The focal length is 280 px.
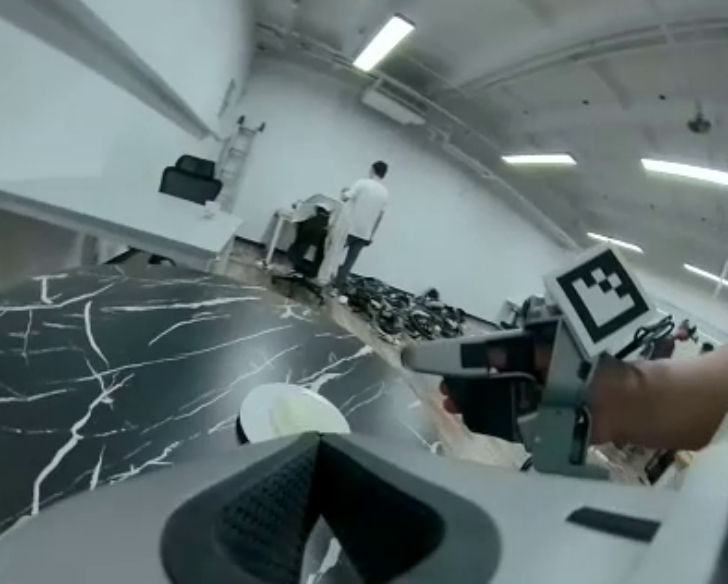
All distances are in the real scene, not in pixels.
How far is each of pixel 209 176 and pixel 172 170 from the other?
0.959 feet

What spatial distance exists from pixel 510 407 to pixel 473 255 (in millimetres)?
5221

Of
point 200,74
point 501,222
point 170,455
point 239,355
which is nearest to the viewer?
point 170,455

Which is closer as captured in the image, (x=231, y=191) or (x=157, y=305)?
(x=157, y=305)

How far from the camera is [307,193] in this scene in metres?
3.853

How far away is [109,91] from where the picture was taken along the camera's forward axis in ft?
3.023

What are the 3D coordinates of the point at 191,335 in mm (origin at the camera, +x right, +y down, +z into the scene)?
(-293, 75, 412)

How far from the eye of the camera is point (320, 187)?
388.7cm

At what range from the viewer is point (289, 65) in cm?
322.8

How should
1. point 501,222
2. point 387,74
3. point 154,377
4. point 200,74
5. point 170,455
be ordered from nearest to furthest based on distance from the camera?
point 170,455
point 154,377
point 200,74
point 387,74
point 501,222

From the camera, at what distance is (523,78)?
269.7 cm

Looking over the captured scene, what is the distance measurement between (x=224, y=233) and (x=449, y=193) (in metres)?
4.293

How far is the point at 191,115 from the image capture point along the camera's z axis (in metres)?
2.009

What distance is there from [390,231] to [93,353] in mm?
4333

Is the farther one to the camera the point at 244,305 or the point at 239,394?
the point at 244,305

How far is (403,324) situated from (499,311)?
133.91 inches

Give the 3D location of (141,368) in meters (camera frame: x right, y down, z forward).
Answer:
(-0.297, 0.105, 0.293)

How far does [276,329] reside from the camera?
0.564 m

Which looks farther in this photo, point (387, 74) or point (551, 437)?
point (387, 74)

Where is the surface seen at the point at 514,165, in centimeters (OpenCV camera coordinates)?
(275.4, -225.6, 457.0)

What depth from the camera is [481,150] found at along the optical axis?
4.320 m

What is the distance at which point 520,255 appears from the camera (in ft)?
17.554

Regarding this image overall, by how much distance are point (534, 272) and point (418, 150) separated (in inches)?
142.19
